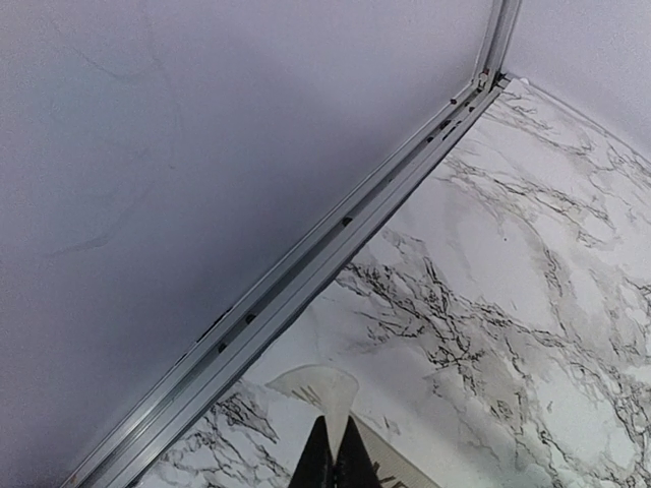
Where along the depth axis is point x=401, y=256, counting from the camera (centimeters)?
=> The depth is 23.8 centimetres.
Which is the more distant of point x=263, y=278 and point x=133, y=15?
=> Point x=263, y=278 is the more distant one.
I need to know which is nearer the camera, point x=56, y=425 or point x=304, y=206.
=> That's point x=56, y=425.
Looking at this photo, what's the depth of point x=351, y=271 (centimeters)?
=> That's 23.2 centimetres.
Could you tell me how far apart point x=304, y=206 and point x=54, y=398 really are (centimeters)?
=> Estimated: 22.4 centimetres.
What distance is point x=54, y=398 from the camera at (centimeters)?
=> About 14.7 centimetres.
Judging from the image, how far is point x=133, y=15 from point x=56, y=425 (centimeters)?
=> Close to 23.7 centimetres.
